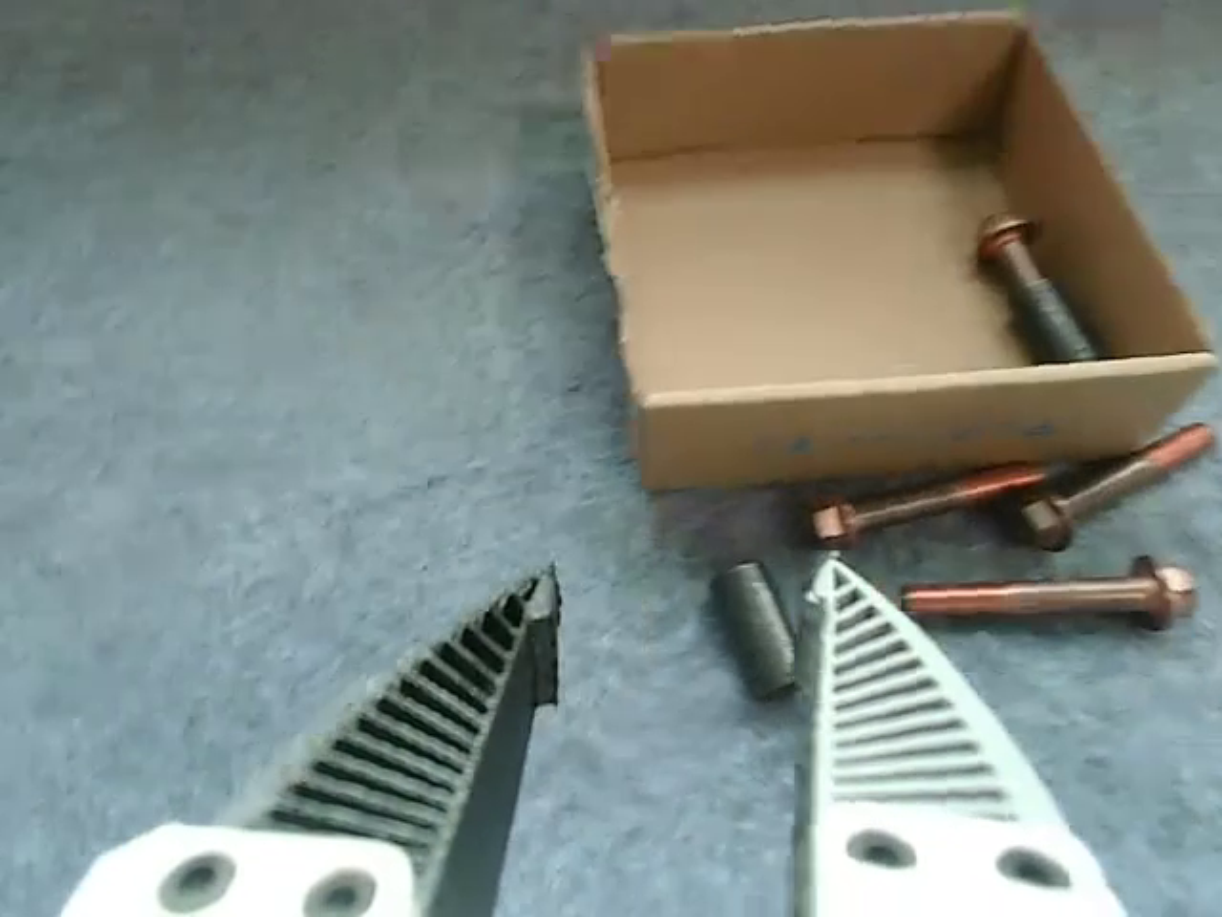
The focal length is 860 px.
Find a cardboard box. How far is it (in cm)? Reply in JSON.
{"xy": [799, 176], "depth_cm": 32.8}
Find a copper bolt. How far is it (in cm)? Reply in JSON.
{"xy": [842, 520], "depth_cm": 24.5}
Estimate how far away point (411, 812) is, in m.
0.084
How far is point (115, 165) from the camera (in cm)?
35.7
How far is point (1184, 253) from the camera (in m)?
0.305
